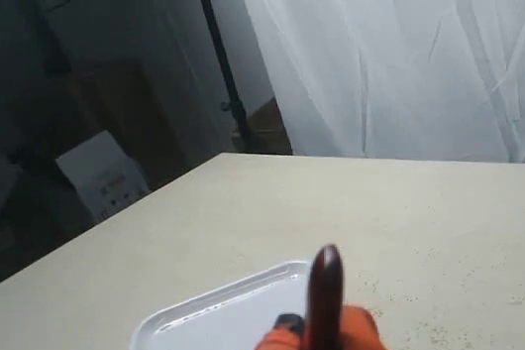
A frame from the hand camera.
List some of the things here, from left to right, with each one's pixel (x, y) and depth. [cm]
white cardboard box: [106, 180], 154.5 cm
black metal stand: [235, 104], 103.1 cm
brown cardboard box: [266, 125], 107.8 cm

